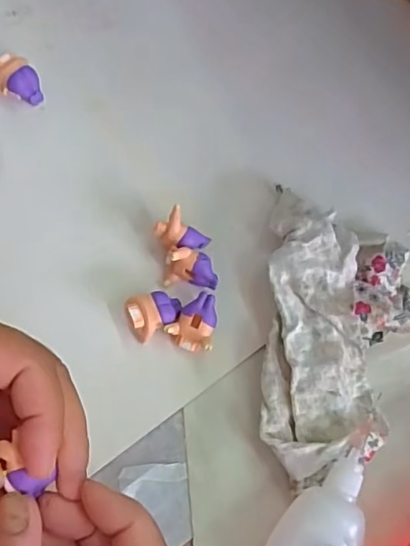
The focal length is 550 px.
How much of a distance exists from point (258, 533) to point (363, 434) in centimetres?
7.3

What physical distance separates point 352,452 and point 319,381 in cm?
3.8

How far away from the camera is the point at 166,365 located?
301 millimetres

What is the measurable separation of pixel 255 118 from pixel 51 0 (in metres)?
0.164

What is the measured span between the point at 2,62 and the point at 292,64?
0.185 m

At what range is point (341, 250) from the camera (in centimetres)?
30.7

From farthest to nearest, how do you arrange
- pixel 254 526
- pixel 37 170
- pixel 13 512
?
pixel 37 170, pixel 254 526, pixel 13 512

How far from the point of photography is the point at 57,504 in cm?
21.9

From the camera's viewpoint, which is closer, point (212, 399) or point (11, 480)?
point (11, 480)

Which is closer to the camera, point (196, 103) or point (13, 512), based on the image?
point (13, 512)

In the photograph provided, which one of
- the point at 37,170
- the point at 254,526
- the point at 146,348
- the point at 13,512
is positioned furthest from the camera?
the point at 37,170

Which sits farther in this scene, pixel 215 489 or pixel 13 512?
pixel 215 489

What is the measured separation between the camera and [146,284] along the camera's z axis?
31.5cm

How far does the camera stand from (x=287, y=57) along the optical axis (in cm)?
38.1

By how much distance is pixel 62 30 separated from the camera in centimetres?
38.2

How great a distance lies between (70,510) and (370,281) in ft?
0.639

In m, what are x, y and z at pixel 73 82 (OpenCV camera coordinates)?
(-0.084, -0.122, 0.367)

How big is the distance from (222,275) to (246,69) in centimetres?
14.9

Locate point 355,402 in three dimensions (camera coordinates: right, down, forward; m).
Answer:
(0.079, 0.068, 0.285)

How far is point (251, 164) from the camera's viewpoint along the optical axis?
0.356 meters

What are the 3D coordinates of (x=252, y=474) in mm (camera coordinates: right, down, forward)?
(25, 104, 281)

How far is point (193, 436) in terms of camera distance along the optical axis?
0.287 m

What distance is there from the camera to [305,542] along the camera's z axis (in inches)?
9.65
